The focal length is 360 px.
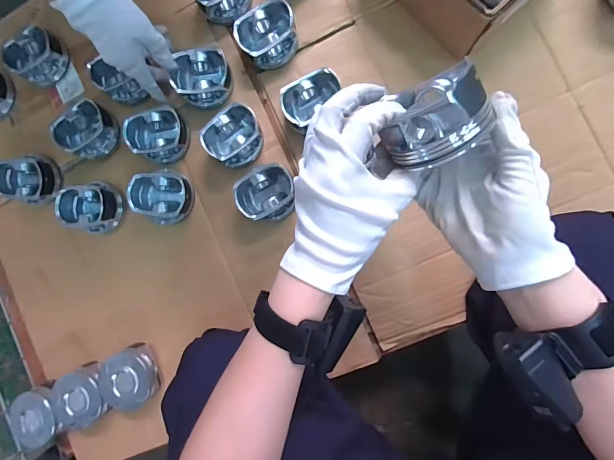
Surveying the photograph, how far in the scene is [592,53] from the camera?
468mm

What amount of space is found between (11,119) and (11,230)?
173mm

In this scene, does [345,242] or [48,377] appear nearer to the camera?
[345,242]

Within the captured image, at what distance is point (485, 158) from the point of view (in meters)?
0.299

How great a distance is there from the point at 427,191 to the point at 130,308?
1.407 ft

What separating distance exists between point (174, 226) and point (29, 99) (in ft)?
1.059

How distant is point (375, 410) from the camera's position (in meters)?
0.676

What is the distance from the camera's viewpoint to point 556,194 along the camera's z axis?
457 millimetres

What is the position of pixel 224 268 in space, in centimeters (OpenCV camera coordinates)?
(-11.7, 5.4, 49.8)

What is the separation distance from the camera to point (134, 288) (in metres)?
0.506

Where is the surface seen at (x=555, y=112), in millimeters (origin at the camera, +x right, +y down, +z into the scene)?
(300, -143, 467)

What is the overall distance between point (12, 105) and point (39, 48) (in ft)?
0.340

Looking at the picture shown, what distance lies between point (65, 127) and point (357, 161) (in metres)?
0.432

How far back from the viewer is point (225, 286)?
49.8 cm

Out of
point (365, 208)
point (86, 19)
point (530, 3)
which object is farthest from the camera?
point (530, 3)

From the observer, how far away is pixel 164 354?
1.622ft

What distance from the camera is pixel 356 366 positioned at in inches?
18.57

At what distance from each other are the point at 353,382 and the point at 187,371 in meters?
0.377

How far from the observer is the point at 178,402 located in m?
0.391

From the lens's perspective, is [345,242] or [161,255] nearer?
[345,242]

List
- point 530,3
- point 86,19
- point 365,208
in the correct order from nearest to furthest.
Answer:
point 365,208 < point 86,19 < point 530,3

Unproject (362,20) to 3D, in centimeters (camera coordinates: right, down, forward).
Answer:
(7.1, -27.8, 48.8)
